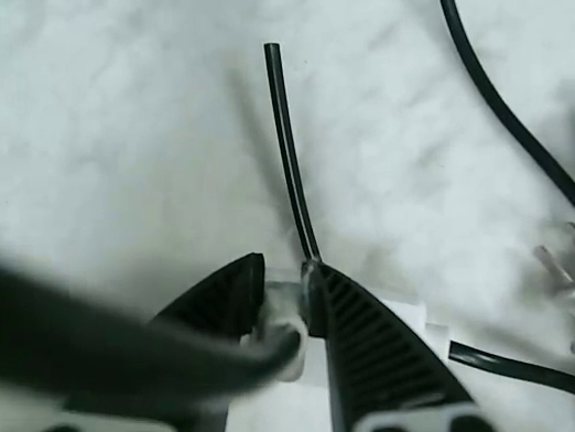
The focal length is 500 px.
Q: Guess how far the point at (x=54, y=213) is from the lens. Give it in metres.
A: 0.172 metres
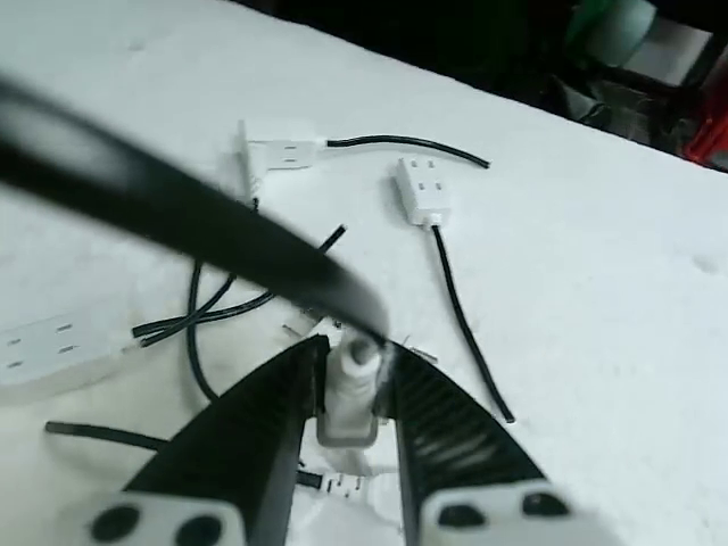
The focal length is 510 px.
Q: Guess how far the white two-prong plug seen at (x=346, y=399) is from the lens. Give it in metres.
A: 0.123 metres
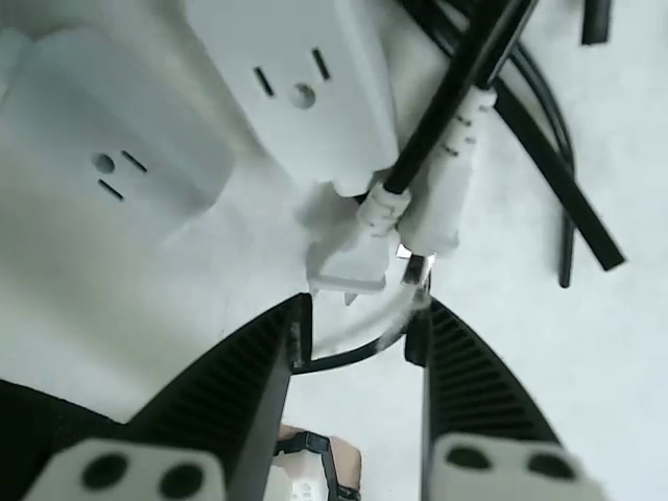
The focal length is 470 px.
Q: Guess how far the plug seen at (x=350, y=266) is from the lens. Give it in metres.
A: 0.136 metres
